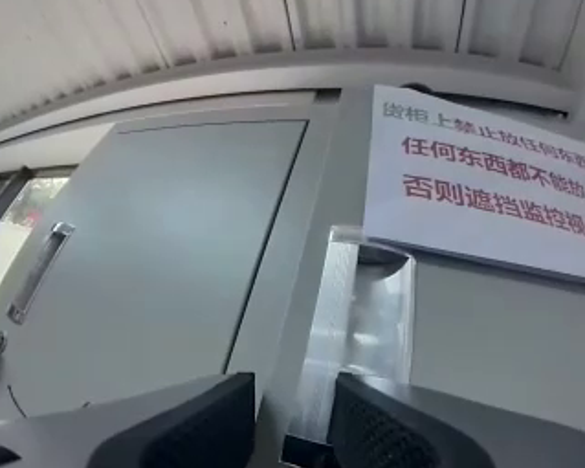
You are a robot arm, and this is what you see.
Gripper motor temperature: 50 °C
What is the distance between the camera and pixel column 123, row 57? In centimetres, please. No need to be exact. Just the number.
131
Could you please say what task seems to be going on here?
The gripper seems to be reaching for a handle to open a grey cabinet door.
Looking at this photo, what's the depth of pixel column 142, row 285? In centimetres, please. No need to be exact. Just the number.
18
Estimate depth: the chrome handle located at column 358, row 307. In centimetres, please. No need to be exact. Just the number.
15
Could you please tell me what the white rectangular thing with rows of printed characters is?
It is a paper sign with Chinese writing on it.
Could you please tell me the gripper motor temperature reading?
The gripper motor temperature reading is 50 °C.
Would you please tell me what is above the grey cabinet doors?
A pale ridged ceiling is above the grey cabinet doors.
